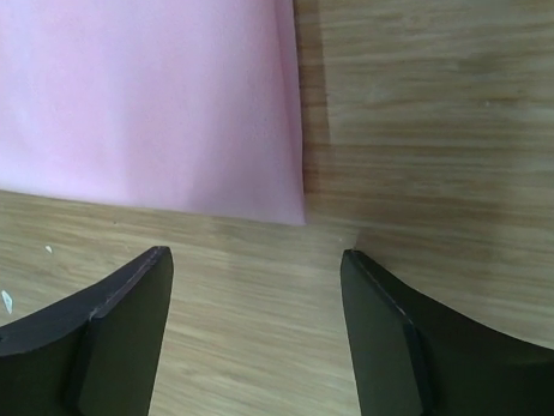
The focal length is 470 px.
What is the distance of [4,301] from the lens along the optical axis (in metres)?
0.279

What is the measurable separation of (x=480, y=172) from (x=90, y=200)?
13.8cm

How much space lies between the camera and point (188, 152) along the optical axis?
148 mm

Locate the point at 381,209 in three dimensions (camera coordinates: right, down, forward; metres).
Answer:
(0.032, 0.000, 0.143)

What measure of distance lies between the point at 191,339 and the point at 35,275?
10.7 centimetres

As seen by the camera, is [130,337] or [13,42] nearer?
[130,337]

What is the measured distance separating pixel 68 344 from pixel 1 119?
14.1 cm

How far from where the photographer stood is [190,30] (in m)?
0.131

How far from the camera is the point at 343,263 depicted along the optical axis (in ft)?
0.492

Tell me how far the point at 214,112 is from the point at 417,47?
0.195 feet

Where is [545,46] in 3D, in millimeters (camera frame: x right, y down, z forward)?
(62, -38, 110)

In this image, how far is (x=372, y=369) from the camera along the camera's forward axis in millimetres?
110

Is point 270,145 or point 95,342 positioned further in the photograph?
point 270,145

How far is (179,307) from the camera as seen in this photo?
7.99 inches

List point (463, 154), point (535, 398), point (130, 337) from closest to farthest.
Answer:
point (535, 398) < point (130, 337) < point (463, 154)

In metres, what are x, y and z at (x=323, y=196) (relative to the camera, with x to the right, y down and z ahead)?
(0.015, -0.004, 0.151)

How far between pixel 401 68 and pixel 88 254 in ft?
0.548

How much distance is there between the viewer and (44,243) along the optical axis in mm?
236

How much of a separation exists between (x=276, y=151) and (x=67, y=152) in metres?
0.083

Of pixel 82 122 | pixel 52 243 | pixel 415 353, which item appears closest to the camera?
pixel 415 353

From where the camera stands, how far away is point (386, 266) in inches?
5.88

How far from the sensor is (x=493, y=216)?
0.129m

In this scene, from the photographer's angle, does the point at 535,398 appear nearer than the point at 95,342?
Yes
